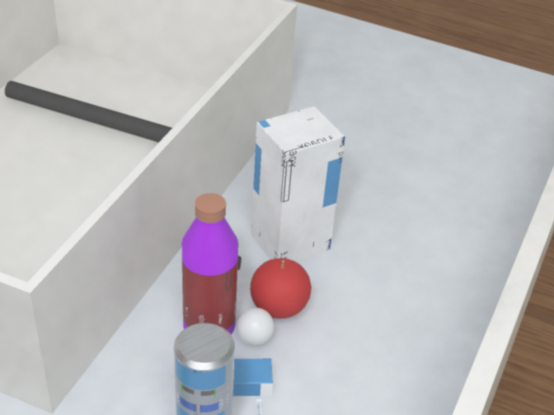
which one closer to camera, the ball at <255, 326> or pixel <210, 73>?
The ball at <255, 326>
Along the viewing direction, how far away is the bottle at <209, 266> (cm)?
85 centimetres
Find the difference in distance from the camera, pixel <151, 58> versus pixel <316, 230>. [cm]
30 centimetres
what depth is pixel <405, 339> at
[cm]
94 centimetres
